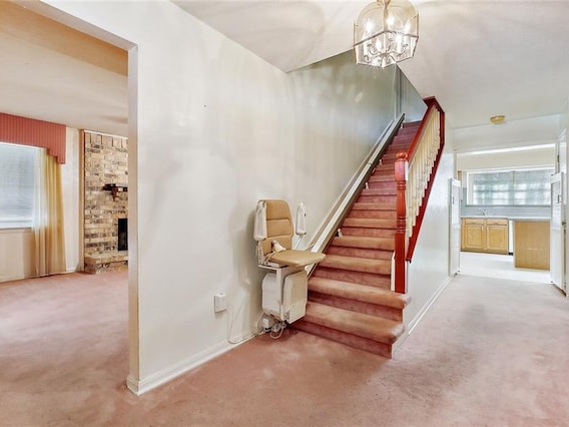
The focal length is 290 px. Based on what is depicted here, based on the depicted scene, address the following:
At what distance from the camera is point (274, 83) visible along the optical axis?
2.91 m

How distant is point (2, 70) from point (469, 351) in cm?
523

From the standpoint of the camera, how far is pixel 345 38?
2400mm

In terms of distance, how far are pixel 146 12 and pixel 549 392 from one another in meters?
3.47

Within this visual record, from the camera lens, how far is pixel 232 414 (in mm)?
1666

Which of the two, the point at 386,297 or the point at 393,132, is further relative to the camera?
the point at 393,132

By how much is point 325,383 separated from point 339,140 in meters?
3.06

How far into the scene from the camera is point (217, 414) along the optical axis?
5.47 ft

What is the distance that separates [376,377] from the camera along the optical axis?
2.00 m

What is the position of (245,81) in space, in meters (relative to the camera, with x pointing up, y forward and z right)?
(1.15, 2.59, -0.33)

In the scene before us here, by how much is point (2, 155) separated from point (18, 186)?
50 centimetres

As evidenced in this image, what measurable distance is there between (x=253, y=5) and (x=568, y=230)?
182 inches

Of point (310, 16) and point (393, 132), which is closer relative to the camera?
point (310, 16)

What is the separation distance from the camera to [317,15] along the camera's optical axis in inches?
83.0

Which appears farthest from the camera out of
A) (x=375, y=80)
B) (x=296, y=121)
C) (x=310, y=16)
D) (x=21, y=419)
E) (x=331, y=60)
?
(x=375, y=80)

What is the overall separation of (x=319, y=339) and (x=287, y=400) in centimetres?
88

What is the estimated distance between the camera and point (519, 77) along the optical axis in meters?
3.09

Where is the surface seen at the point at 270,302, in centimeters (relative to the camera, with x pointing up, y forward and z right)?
(-77, 257, -11)

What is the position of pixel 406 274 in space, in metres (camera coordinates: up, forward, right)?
(-0.55, 2.62, 1.10)

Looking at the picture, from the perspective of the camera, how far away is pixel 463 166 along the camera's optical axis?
773 centimetres

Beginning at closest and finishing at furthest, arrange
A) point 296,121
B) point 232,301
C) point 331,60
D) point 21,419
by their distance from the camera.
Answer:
point 21,419, point 232,301, point 296,121, point 331,60

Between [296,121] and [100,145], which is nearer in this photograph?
[296,121]

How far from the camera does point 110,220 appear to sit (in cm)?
589
